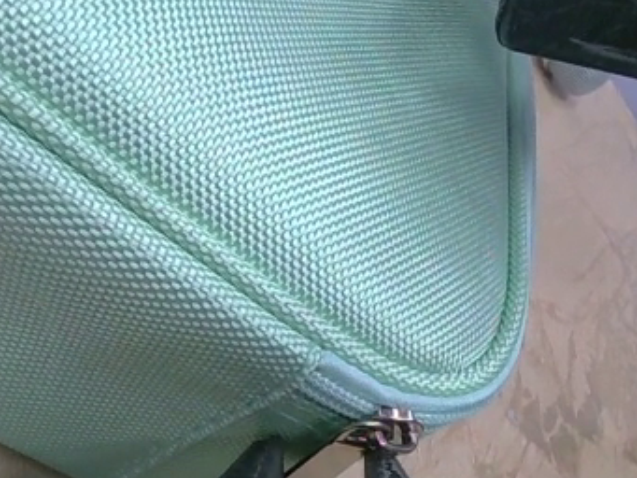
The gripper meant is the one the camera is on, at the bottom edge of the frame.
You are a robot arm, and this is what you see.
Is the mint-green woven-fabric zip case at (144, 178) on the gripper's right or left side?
Left
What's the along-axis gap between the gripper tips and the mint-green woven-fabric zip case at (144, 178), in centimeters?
1cm
